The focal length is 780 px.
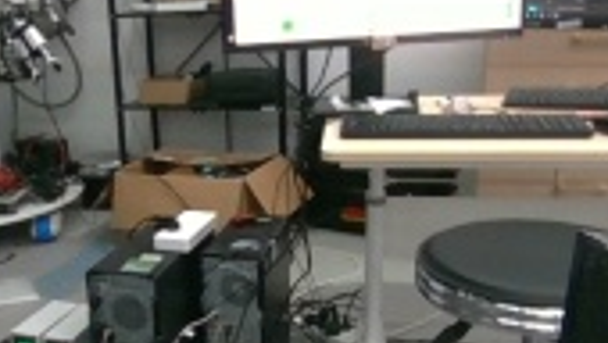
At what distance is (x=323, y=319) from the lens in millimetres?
2174

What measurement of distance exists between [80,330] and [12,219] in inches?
46.39

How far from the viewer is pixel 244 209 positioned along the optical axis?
2682 millimetres

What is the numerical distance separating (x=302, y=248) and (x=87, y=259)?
2.589 ft

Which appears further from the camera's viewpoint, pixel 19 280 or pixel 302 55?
pixel 302 55

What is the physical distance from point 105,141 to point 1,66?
75.5cm

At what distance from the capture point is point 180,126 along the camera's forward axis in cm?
355.4

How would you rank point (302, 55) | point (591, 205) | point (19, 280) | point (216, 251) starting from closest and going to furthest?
1. point (216, 251)
2. point (591, 205)
3. point (19, 280)
4. point (302, 55)

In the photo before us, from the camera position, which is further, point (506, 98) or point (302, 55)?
point (302, 55)

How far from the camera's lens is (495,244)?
1148mm

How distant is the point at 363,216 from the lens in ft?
9.874

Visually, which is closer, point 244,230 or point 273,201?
point 244,230

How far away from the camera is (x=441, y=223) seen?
77.96 inches

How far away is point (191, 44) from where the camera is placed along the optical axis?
347.1 centimetres

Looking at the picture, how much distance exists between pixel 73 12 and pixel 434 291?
9.413 ft

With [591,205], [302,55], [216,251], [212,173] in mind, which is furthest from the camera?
[302,55]

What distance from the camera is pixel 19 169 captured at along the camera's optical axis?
320.7cm

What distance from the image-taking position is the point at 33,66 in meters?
3.025

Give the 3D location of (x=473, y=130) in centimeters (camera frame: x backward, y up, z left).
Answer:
(-152.6, 7.2, -30.5)

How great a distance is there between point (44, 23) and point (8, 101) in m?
0.586

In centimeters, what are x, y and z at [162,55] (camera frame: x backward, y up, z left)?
(-352.8, 52.5, 64.4)

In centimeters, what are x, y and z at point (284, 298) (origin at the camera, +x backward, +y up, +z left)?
(-197.7, -32.3, 5.3)

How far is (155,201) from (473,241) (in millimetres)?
1783
